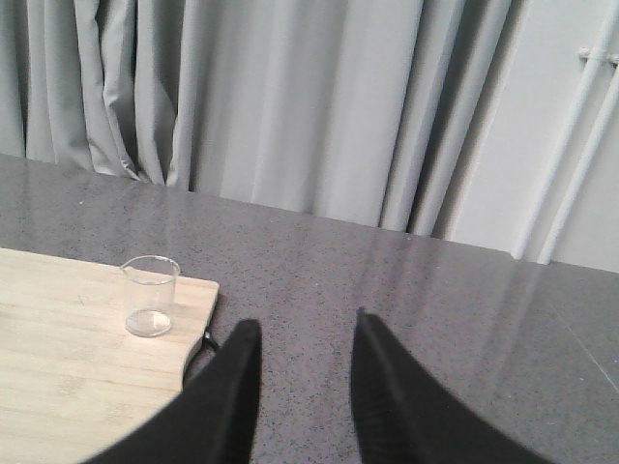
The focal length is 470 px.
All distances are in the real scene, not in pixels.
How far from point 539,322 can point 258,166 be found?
0.490m

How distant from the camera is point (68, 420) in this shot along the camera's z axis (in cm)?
33.7

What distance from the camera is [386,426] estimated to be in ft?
0.273

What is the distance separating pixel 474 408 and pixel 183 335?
28.5 centimetres

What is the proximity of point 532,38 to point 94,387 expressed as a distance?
73.7cm

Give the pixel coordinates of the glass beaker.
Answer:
(151, 295)

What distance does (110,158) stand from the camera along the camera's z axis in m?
0.820

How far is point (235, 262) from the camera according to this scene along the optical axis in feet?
2.076

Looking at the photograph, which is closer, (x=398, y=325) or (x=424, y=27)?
(x=398, y=325)

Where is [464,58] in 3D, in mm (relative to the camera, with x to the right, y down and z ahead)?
(242, -260, 760)

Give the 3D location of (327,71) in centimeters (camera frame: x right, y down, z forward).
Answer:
(2.3, -24.4, 76.7)

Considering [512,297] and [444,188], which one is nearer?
[512,297]

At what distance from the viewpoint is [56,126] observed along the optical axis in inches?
31.29

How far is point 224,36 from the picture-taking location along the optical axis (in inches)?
30.00

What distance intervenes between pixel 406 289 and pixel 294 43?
0.412 m

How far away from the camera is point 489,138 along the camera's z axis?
77.9 cm

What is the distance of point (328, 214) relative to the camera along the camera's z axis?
857mm

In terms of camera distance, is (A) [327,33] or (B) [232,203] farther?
(B) [232,203]
